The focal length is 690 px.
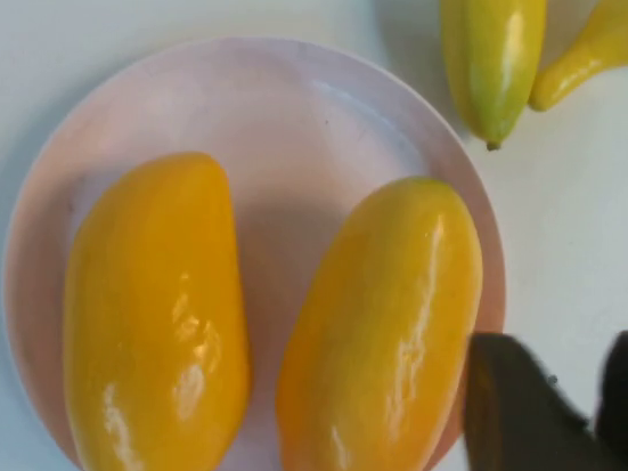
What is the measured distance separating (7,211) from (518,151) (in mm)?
211

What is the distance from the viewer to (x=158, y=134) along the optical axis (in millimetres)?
280

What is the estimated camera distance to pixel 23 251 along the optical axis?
270 millimetres

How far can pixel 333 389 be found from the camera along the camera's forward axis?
210mm

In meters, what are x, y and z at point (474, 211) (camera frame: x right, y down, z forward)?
(0.061, -0.009, 0.264)

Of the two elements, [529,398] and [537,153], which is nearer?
[529,398]

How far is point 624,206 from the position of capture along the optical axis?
0.273 metres

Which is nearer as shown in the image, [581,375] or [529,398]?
[529,398]

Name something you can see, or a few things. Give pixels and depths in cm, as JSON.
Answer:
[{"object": "plate", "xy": [312, 141], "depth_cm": 27.9}]

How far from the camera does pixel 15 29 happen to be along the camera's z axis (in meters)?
0.289

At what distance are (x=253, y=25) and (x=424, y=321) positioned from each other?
5.80 inches

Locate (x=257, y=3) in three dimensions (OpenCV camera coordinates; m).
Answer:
(-0.023, -0.095, 0.283)

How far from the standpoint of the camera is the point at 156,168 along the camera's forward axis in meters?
0.240

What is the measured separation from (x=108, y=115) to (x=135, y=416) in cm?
12.2

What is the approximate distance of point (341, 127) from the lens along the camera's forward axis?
0.911 feet

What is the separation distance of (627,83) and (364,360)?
159 mm

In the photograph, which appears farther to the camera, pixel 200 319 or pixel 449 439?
pixel 449 439

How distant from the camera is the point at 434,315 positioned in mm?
209
